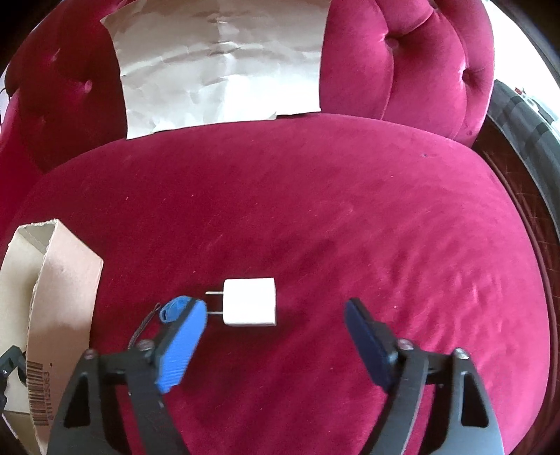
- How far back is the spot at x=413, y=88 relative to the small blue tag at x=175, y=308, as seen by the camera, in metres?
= 0.097
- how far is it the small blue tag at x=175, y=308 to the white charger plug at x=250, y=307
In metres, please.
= 0.061
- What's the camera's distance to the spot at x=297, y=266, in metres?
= 0.154
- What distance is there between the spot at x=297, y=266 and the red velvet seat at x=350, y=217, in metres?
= 0.064
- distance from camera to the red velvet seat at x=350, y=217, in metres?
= 0.174
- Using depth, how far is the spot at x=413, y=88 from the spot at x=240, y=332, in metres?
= 0.416
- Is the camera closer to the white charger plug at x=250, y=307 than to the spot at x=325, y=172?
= yes
